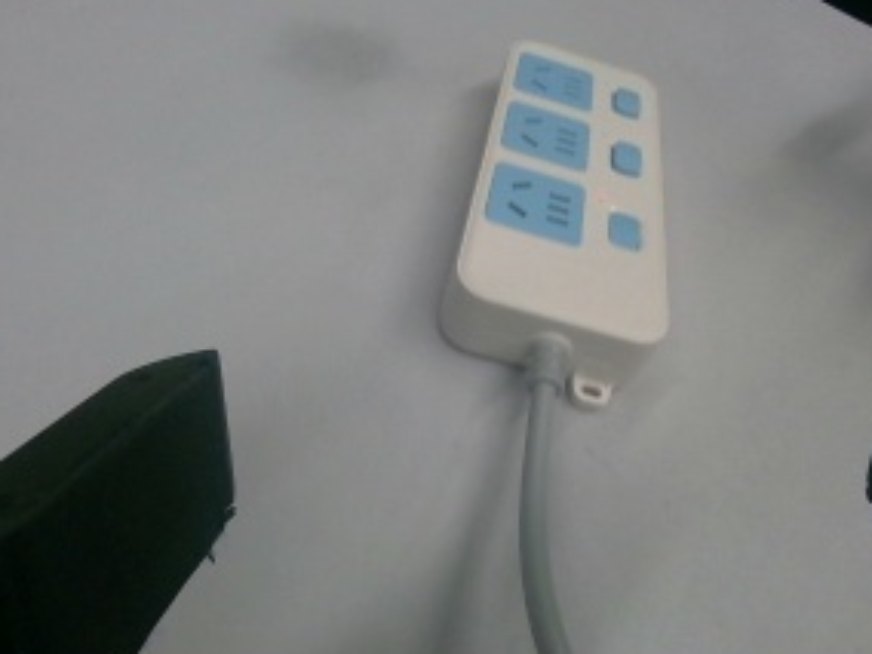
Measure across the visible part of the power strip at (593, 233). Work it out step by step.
Physical size ≈ 7.0 cm
Opposite edges: (473, 201), (665, 253)
Size in pixels = √((665 − 473)² + (253 − 201)²) = 199 px
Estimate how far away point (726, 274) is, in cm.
28.0
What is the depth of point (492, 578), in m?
0.179
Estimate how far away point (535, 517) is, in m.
0.171
